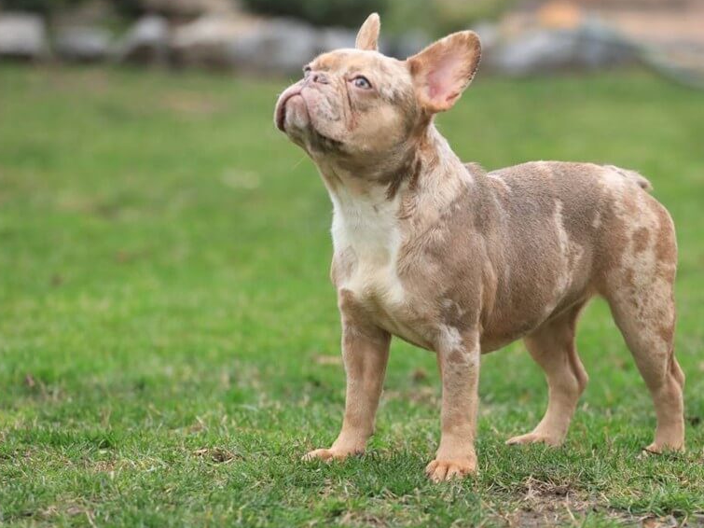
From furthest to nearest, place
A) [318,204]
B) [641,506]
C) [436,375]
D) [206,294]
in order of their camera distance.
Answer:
[318,204] → [206,294] → [436,375] → [641,506]

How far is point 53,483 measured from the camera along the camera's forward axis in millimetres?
5926

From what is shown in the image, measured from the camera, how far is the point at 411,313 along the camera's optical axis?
5.78 metres

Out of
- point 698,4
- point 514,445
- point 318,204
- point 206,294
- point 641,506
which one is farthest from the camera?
point 698,4

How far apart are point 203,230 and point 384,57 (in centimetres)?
760

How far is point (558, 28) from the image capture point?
23559 mm

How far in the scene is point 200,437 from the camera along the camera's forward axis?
678cm

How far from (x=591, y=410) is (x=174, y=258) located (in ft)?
17.8

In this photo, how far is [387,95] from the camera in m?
5.61

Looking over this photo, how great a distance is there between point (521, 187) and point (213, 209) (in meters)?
8.08

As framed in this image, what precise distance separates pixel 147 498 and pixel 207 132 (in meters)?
12.4

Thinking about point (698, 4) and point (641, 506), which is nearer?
point (641, 506)

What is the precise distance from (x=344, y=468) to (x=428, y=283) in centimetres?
99

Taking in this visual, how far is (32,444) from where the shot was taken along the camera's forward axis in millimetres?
6709

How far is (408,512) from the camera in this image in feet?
18.2

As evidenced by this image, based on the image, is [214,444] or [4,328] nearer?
[214,444]

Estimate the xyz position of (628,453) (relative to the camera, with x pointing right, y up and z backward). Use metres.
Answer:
(1.41, -0.97, -6.57)

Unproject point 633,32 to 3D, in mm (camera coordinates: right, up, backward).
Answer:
(5227, 4303, -24029)

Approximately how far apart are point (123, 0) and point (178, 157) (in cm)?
787

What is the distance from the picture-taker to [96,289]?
35.6 ft

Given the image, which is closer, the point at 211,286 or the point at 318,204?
the point at 211,286

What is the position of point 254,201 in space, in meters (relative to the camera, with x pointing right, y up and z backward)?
(-1.09, 0.70, -14.56)

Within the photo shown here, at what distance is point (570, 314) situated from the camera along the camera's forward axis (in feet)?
22.4
